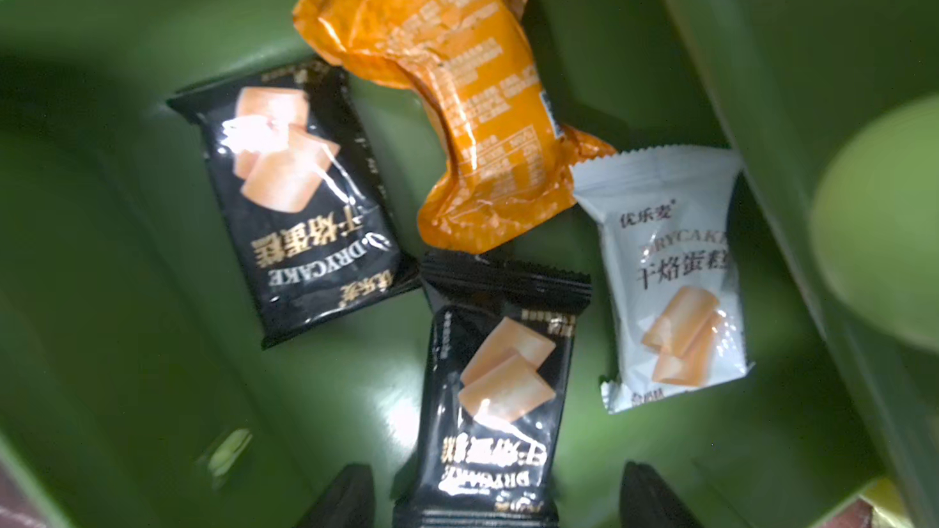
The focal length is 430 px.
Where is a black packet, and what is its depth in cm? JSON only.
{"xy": [482, 489], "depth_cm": 13.6}
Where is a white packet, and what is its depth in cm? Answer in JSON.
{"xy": [657, 194], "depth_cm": 12.5}
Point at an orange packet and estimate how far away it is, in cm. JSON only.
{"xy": [410, 7], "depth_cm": 11.3}
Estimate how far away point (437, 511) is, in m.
0.136
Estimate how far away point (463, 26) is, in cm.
11.4
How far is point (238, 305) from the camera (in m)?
0.131
